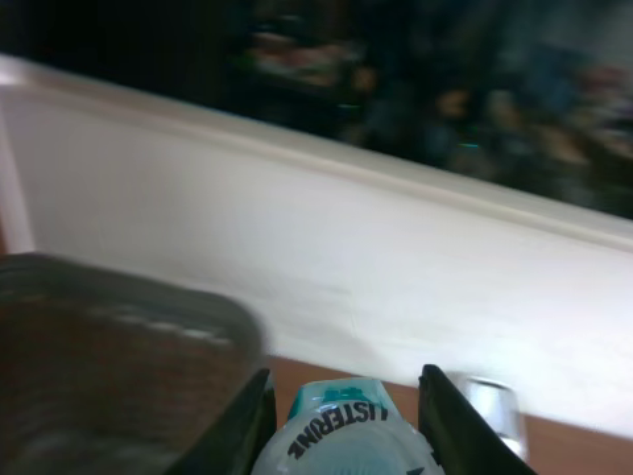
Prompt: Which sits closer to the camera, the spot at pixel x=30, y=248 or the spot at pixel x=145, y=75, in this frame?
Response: the spot at pixel x=145, y=75

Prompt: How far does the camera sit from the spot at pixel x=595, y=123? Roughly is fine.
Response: 56 cm

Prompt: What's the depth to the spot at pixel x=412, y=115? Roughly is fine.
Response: 59 cm

